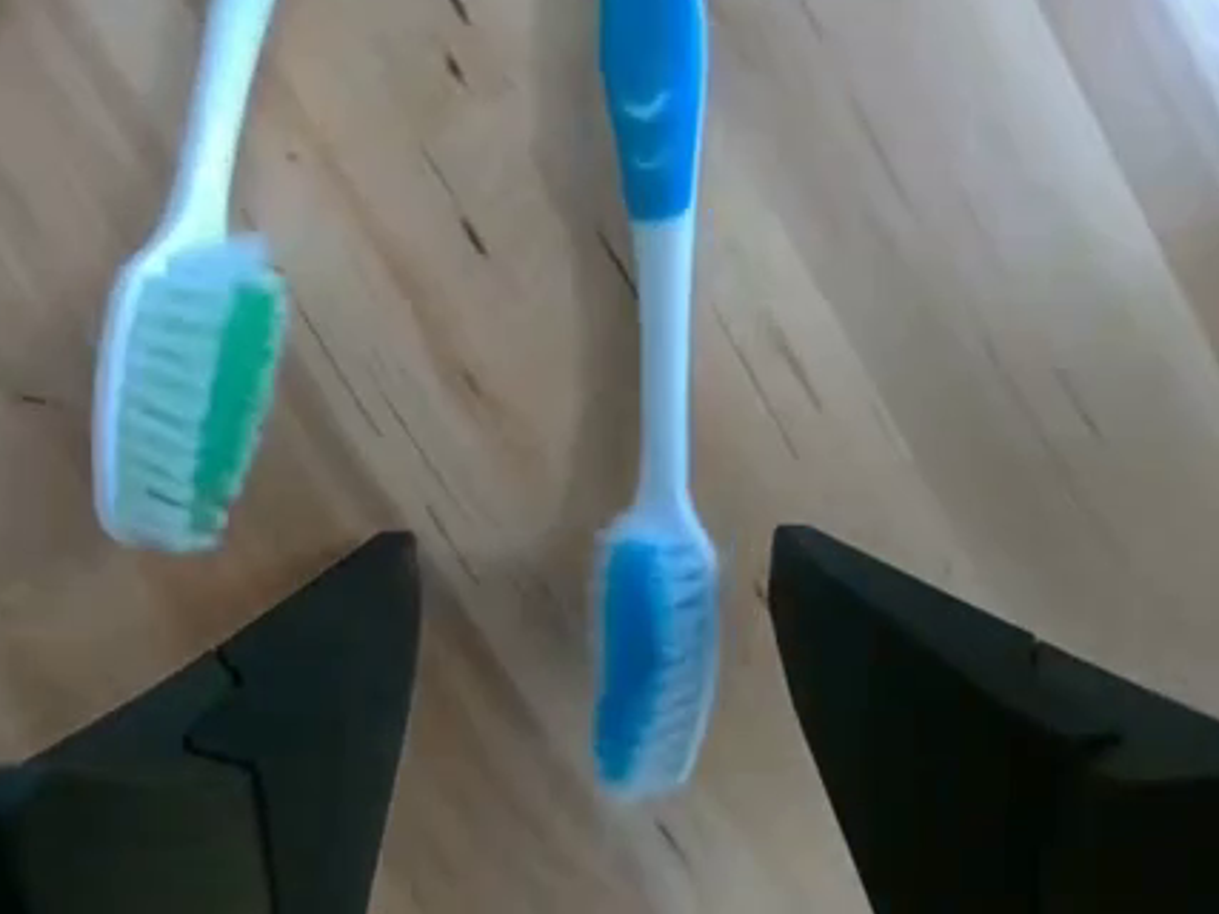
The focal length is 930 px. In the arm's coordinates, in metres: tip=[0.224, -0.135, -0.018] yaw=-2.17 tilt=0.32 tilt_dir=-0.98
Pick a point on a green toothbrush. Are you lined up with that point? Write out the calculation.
Green toothbrush: pixel (198, 318)
Going straight down, the gripper lands at: (610, 560)
Offset right in the image ≈ -0.044 m
Offset up in the image ≈ 0.028 m
Image right, in the arm's axes = (cos(yaw), sin(yaw)) = (cos(-2.17), sin(-2.17)) = (-0.564, -0.826)
Image up, in the arm's axes = (-sin(yaw), cos(yaw)) = (0.826, -0.564)
Move = offset right · image right + offset up · image up = -0.044 · (-0.564, -0.826) + 0.028 · (0.826, -0.564) = (0.048, 0.021) m
Target = tip + move = (0.224, -0.135) + (0.048, 0.021) = (0.272, -0.114) m
Distance to move = √(0.048² + 0.021²) = 0.052 m
Lined up (within 0.02 m)? 0.052 ≥ 0.02, so no
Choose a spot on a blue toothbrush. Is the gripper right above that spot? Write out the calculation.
Blue toothbrush: pixel (652, 318)
Going straight down, the gripper lands at: (610, 560)
Offset right in the image ≈ 0.003 m
Offset up in the image ≈ 0.029 m
Image right, in the arm's axes = (cos(yaw), sin(yaw)) = (cos(-2.17), sin(-2.17)) = (-0.564, -0.826)
Image up, in the arm's axes = (-sin(yaw), cos(yaw)) = (0.826, -0.564)
Move = offset right · image right + offset up · image up = 0.003 · (-0.564, -0.826) + 0.029 · (0.826, -0.564) = (0.022, -0.019) m
Target = tip + move = (0.224, -0.135) + (0.022, -0.019) = (0.246, -0.154) m
Distance to move = √(0.022² + (-0.019)²) = 0.029 m
Lined up (within 0.02 m)? 0.029 ≥ 0.02, so no
